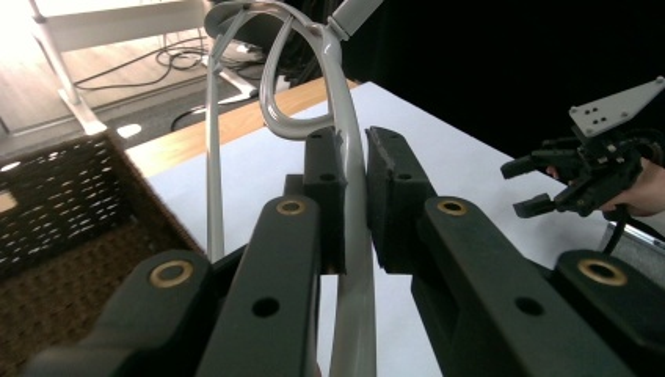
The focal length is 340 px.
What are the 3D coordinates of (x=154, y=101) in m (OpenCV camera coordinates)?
(-0.926, -0.455, 1.761)

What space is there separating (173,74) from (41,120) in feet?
2.272

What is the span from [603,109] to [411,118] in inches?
13.36

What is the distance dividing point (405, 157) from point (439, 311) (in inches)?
1.59

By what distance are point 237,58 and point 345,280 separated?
239.1cm

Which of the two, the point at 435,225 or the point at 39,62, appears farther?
the point at 39,62

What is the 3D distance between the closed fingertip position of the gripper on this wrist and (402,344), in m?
0.288

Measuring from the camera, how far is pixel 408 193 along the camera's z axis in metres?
0.084

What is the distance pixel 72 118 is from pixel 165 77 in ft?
1.761

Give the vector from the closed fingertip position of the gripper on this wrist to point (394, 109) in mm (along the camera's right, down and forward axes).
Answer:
(119, -155, 575)

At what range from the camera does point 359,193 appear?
0.101 metres

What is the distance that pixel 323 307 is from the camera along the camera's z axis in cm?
35.5

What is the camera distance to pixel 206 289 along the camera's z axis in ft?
0.205

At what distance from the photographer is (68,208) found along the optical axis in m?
0.352

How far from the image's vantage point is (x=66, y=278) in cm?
33.9

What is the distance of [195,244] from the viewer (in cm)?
25.7

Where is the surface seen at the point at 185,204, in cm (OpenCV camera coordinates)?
(-18.8, 2.1, 43.5)

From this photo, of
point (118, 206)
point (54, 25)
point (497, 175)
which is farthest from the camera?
point (54, 25)

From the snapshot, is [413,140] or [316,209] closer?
[316,209]

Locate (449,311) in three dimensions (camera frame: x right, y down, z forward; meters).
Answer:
(0.025, 0.026, 0.072)

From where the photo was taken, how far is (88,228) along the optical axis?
37.8 centimetres

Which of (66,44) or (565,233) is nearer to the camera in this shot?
(565,233)

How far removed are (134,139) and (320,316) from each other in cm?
151.2

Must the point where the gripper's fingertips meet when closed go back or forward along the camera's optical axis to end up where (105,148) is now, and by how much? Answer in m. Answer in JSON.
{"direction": "forward", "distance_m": 0.239}

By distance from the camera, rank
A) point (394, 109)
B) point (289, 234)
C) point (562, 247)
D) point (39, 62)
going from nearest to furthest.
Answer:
point (289, 234) → point (562, 247) → point (394, 109) → point (39, 62)

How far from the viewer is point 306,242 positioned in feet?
0.222

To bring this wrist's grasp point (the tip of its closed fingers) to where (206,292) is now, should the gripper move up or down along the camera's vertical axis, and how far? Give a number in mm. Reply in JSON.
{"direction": "down", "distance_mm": 24}
